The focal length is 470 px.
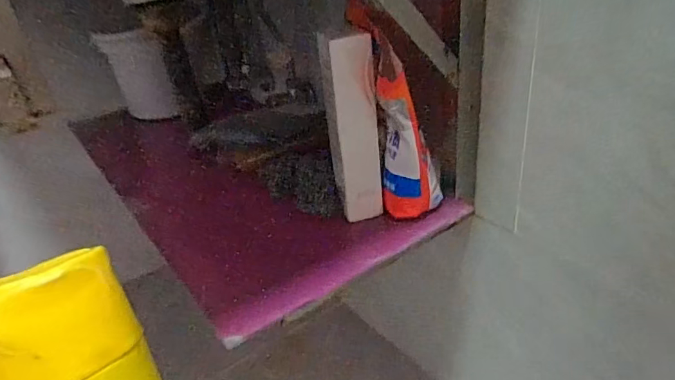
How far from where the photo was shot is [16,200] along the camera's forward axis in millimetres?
1032

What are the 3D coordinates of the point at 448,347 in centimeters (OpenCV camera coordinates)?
(18.7, 26.3, 77.1)

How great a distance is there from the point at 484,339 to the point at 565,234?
0.26 meters

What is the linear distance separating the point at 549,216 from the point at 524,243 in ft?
0.18

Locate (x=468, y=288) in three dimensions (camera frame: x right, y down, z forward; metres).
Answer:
(0.189, 0.142, 0.665)

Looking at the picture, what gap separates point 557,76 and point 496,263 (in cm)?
25.2

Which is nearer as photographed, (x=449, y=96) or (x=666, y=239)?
(x=666, y=239)

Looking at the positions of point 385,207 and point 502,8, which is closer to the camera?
point 502,8

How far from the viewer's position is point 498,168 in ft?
1.73

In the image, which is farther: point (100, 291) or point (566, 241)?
point (566, 241)

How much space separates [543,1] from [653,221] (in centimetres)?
21.8

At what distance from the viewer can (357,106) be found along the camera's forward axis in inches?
18.23

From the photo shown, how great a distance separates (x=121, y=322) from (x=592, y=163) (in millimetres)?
409

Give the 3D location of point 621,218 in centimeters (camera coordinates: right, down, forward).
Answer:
(26.4, 2.6, 42.3)

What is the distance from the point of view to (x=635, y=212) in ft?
1.34

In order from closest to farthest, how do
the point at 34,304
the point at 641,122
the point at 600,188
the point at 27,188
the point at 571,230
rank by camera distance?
1. the point at 34,304
2. the point at 641,122
3. the point at 600,188
4. the point at 571,230
5. the point at 27,188

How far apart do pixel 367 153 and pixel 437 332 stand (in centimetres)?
43.5

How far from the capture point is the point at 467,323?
2.296 ft

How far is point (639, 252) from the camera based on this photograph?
418 millimetres

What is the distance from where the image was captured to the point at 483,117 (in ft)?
1.71

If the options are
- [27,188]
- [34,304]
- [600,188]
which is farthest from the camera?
[27,188]

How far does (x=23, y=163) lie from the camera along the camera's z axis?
101.5 cm

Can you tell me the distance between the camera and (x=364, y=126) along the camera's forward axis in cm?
47.4
